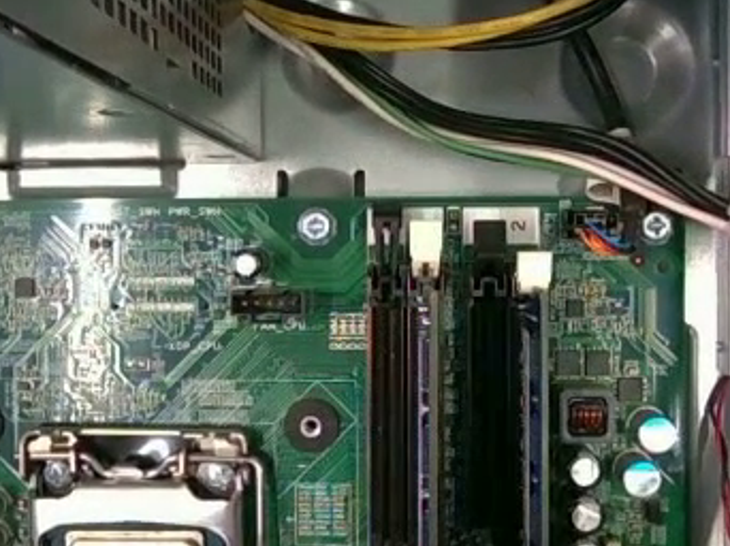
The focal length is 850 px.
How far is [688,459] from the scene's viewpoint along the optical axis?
0.187m

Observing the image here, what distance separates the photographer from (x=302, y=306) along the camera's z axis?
0.183 meters

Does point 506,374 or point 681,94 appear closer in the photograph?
point 506,374

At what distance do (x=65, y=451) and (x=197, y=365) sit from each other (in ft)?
0.111

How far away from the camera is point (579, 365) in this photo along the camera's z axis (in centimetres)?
17.9

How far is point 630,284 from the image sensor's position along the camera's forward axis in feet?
0.591

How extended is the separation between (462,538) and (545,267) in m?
0.057

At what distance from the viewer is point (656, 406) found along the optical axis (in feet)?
0.586

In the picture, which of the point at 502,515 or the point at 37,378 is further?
the point at 37,378

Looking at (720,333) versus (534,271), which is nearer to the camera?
(534,271)

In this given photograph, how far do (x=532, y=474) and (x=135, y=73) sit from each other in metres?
0.101

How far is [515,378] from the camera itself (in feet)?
0.539

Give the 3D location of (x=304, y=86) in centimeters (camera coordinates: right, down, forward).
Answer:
(-1.4, -4.3, 19.2)

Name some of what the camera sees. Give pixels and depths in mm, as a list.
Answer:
- motherboard (127, 306): 187 mm

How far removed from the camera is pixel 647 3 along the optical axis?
0.188 meters

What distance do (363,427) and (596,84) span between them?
0.091 m

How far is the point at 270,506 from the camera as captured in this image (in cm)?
18.5

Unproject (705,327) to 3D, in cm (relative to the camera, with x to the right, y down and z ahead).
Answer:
(7.6, 1.2, 18.7)
